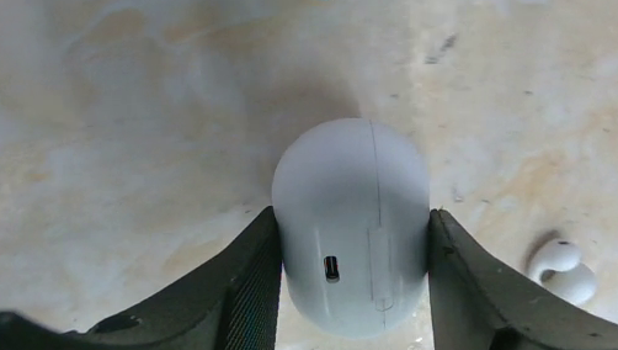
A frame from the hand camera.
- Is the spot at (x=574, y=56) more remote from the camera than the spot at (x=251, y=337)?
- Yes
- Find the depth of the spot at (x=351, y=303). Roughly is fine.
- 13 centimeters
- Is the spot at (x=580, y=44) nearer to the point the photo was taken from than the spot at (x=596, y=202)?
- Yes
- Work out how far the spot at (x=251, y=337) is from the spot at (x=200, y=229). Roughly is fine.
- 7 centimeters
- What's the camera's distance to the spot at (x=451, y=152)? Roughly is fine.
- 17 centimeters
